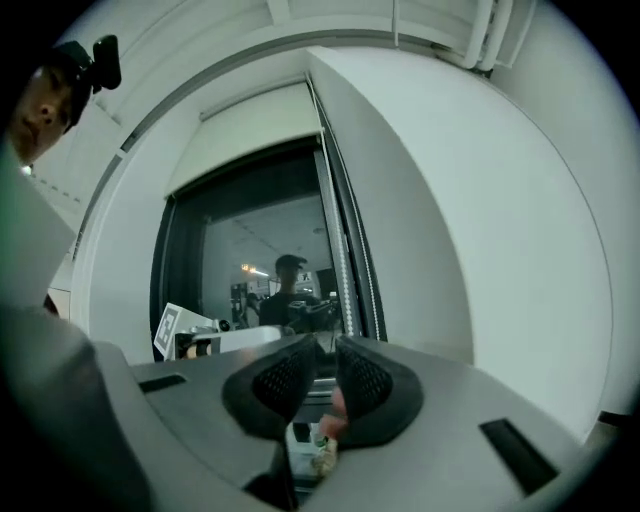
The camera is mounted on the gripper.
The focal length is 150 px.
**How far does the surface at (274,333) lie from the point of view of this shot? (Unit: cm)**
13.1 centimetres

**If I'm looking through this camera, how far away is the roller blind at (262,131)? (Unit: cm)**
47.5 centimetres

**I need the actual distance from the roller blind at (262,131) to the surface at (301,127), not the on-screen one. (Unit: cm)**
16.3 centimetres

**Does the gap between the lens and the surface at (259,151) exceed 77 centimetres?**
no

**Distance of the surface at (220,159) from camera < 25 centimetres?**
no

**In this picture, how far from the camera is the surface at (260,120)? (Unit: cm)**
50.8 centimetres

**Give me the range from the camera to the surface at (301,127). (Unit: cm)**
45.0 centimetres

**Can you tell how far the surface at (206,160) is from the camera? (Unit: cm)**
48.2 centimetres

